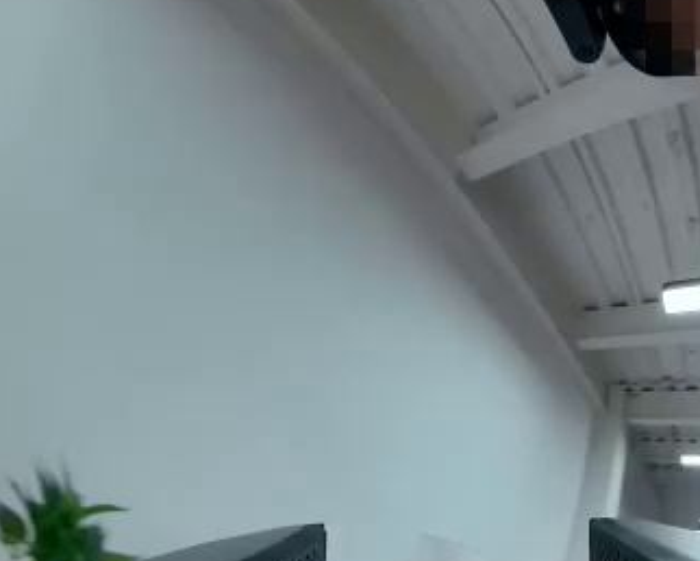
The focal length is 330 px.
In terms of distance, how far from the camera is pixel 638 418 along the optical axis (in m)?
2.25

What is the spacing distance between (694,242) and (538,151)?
46.52 inches

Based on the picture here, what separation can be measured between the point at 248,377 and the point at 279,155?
82.9cm

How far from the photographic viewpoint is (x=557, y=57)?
121.4cm

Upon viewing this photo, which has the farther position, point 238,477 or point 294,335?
point 294,335

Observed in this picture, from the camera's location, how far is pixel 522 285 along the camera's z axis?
1942 millimetres

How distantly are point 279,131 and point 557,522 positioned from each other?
130.80 inches

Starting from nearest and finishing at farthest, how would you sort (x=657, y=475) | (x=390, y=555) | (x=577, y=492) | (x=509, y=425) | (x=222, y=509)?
1. (x=222, y=509)
2. (x=390, y=555)
3. (x=509, y=425)
4. (x=577, y=492)
5. (x=657, y=475)

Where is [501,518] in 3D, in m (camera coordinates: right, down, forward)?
(0.883, 1.500, 1.563)

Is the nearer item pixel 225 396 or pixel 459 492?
pixel 225 396

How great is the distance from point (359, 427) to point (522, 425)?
1294 millimetres

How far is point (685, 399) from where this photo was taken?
1.98 meters

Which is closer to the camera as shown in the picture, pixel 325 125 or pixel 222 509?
pixel 222 509

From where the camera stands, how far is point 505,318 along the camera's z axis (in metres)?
1.93

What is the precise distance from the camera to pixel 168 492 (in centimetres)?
84.4

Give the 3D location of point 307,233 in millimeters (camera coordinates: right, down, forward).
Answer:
(-166, -182, 1343)

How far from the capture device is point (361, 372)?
4.414 ft

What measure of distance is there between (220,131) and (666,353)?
336.4 cm

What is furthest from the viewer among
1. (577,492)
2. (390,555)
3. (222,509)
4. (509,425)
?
(577,492)

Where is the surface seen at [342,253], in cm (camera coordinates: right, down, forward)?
(-3.3, -11.3, 142.1)

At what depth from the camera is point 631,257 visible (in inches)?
63.46

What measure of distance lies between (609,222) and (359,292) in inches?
59.79

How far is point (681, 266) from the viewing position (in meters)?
1.41
